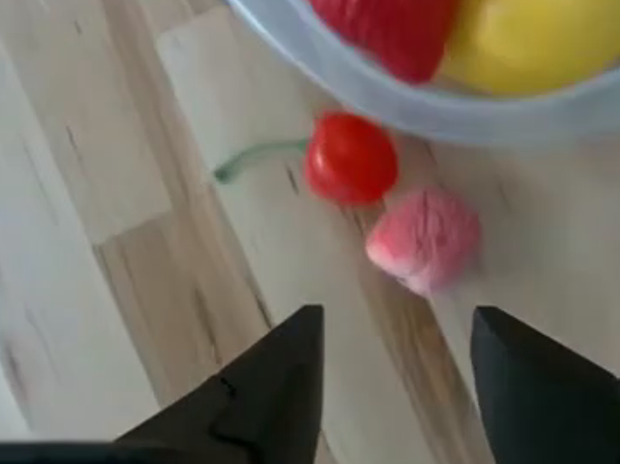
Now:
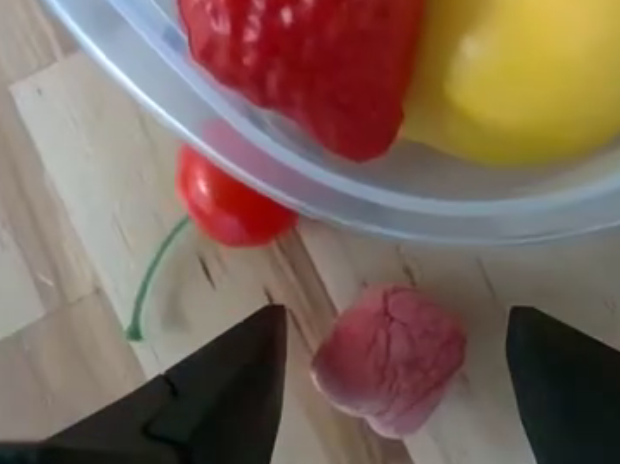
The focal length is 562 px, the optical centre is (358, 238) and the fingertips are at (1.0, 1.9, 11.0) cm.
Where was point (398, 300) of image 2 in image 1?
[433, 197]
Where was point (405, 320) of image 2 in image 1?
[438, 210]
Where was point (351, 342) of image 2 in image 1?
[398, 221]
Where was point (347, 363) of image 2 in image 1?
[395, 235]
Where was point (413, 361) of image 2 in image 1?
[443, 237]
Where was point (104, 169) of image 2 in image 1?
[220, 101]
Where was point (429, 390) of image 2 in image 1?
[452, 258]
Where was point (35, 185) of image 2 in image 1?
[167, 111]
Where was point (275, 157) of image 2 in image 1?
[364, 73]
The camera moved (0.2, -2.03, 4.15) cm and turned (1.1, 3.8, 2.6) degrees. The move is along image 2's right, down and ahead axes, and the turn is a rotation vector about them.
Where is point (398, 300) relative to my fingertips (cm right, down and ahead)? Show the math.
In image 1: (433, 197)
Lens distortion: small
Corrected for the turn = (433, 197) rotated by (-1.1, -3.8, -2.6) degrees = (394, 206)
Parallax in y = 206 − 300 = -94 px
Pixels from centre = 206 − 238 = -32 px
Depth = (focal length × move down − pixels from centre × move ahead) / parallax = (562 × (-2.03) − (-32) × 4.15) / (-94) = (-1140.86 − (-132.8)) / (-94) = -1008.06 / (-94) = 10.7 cm
Right of the camera = (x − centre x) × depth / focal length = (398 − 358) × 10.7 / 562 = 0.8 cm
Down from the camera = (y − centre y) × depth / focal length = (300 − 238) × 10.7 / 562 = 1.2 cm
From the fingertips = (right, down, depth) − fingertips = (0.8, 1.2, 10.7) − (1.0, 1.9, 11.0) = (-0.2, -0.7, -0.3) cm
Between the fingers? yes
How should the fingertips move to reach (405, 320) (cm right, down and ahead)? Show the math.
In image 1: (438, 210)
Lens distortion: small
Corrected for the turn = (438, 210) rotated by (-1.1, -3.8, -2.6) degrees = (399, 218)
Parallax in y = 218 − 320 = -102 px
Pixels from centre = 218 − 238 = -20 px
Depth = (focal length × move down − pixels from centre × move ahead) / parallax = (562 × (-2.03) − (-20) × 4.15) / (-102) = (-1140.86 − (-83)) / (-102) = -1057.86 / (-102) = 10.4 cm
Right of the camera = (x − centre x) × depth / focal length = (405 − 358) × 10.4 / 562 = 0.9 cm
Down from the camera = (y − centre y) × depth / focal length = (320 − 238) × 10.4 / 562 = 1.5 cm
From the fingertips = (right, down, depth) − fingertips = (0.9, 1.5, 10.4) − (1.0, 1.9, 11.0) = (-0.1, -0.4, -0.6) cm
Between the fingers? yes
